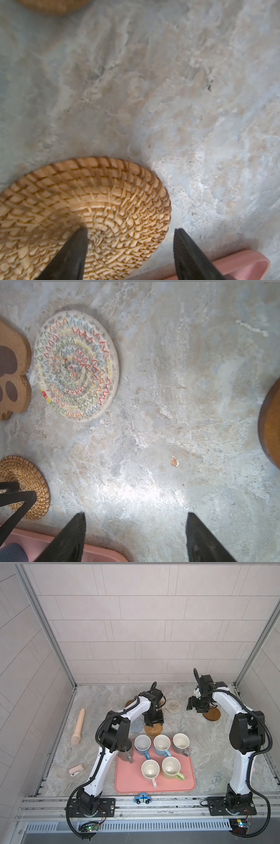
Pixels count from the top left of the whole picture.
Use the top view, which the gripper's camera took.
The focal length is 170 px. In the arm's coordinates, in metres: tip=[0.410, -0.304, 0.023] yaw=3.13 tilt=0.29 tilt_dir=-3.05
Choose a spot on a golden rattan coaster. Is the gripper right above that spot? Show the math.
Golden rattan coaster: at (76, 209)
Where the gripper would land: (126, 225)
Gap right in the picture ≈ -0.026 m
Gap up in the picture ≈ 0.021 m
Picture right, in the arm's axes = (cos(yaw), sin(yaw)) = (cos(3.13), sin(3.13)) = (-1.000, 0.012)
Picture up, in the arm's axes = (-sin(yaw), cos(yaw)) = (-0.012, -1.000)
Move = gap right * picture right + gap up * picture up = -0.026 * (-1.000, 0.012) + 0.021 * (-0.012, -1.000) = (0.026, -0.021) m
Goal = tip + move = (0.410, -0.304) + (0.026, -0.021) = (0.436, -0.325) m
Length of the move = sqrt(0.026^2 + (-0.021)^2) = 0.033 m
Lined up (within 0.02 m)? 0.033 >= 0.02, so no
